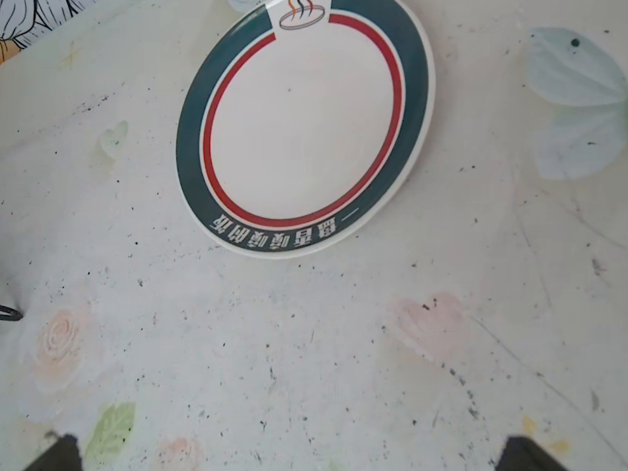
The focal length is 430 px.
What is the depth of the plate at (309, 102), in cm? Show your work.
Physical span ≈ 17.7 cm
Edges: (200, 223), (411, 12)
Apparent span = √((411 − 200)² + (223 − 12)²) = 298 px
Depth = focal length × physical span / apparent span = 430 × 17.7 / 298 = 25.5 cm
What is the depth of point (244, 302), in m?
0.271
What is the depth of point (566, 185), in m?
0.208
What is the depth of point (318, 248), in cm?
23.6
